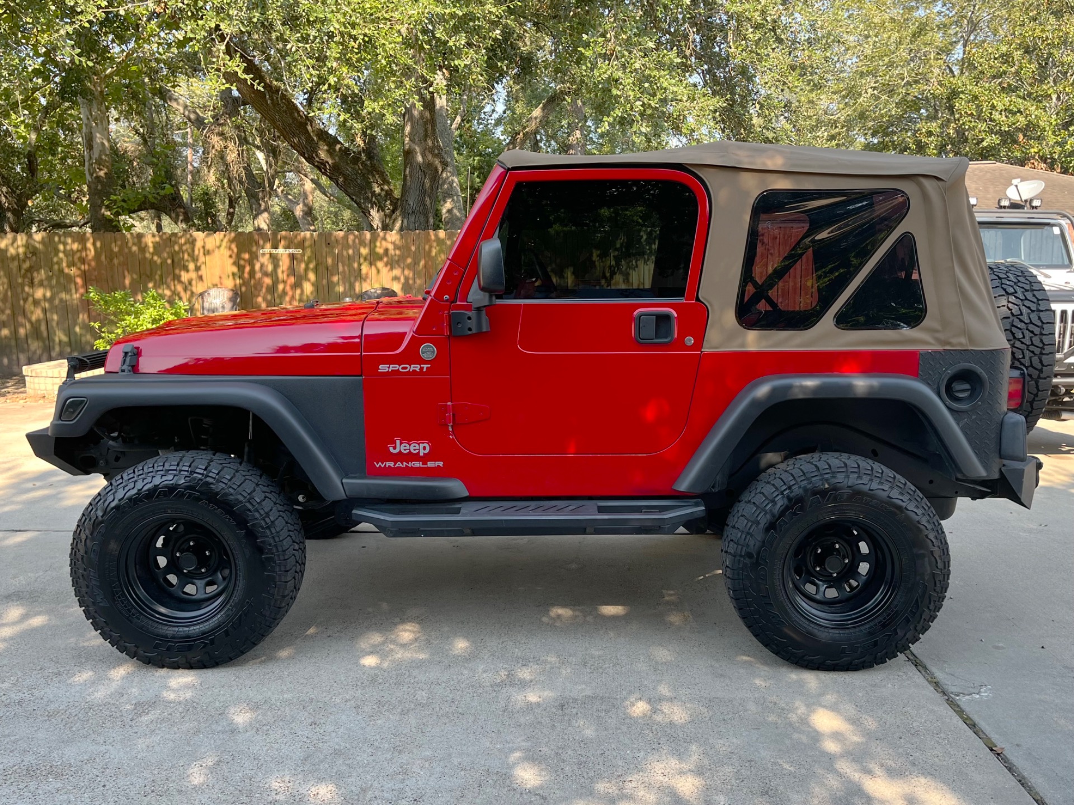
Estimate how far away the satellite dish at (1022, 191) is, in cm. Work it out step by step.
Opposite edges: (1006, 188), (1042, 190)
Physical span ≈ 34.9 cm
Span in pixels = √((1042 − 1006)² + (190 − 188)²) = 36 px
Focal length ≈ 850 px
Distance from the camera = focal length × physical span ÷ span in pixels = 850 × 34.9 ÷ 36 = 824.0 cm
